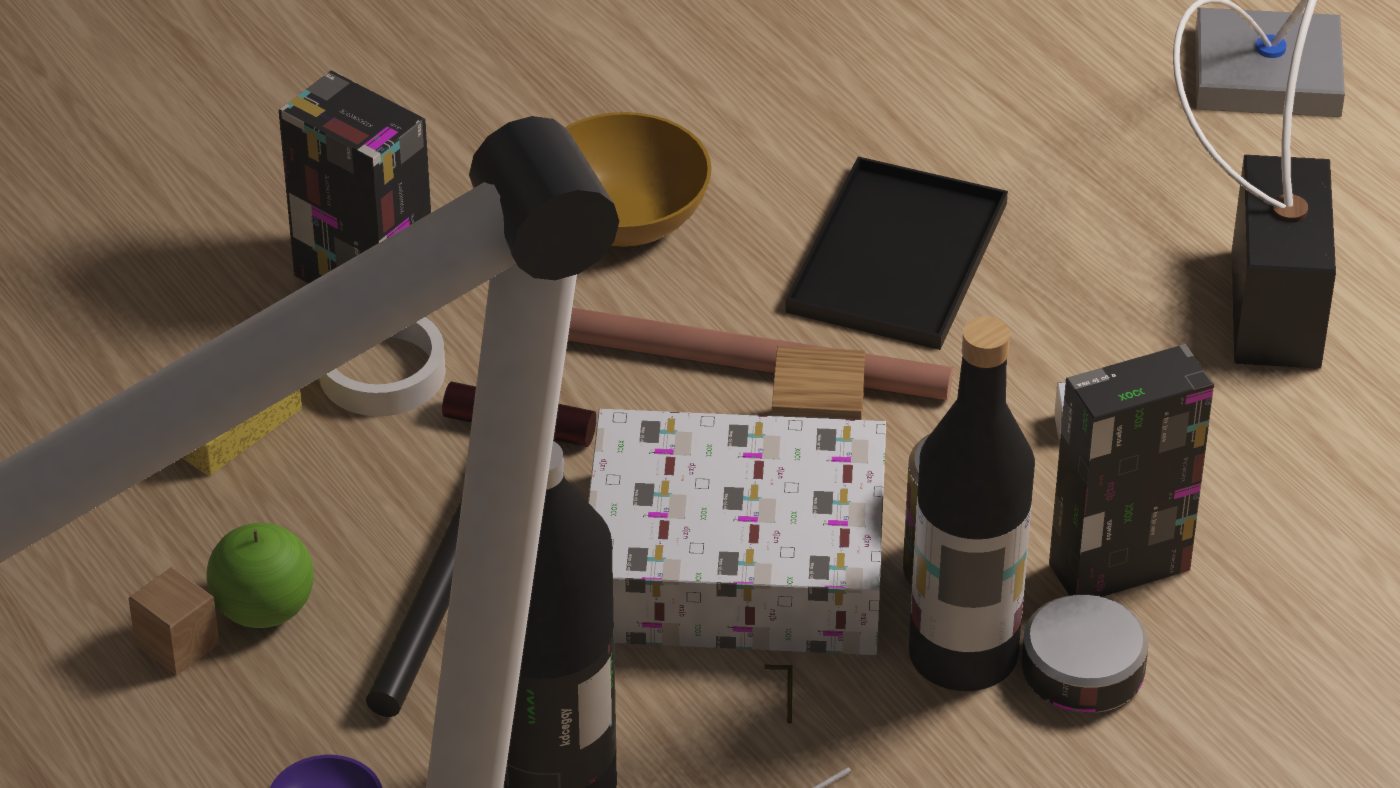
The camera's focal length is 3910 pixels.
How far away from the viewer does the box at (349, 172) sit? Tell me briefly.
It's about 2.86 m away.
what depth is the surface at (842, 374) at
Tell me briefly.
Somewhere near 2.82 m.
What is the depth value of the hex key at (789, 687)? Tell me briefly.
I'd say 2.68 m.
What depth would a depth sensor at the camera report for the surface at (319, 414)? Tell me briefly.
It's about 2.88 m away.
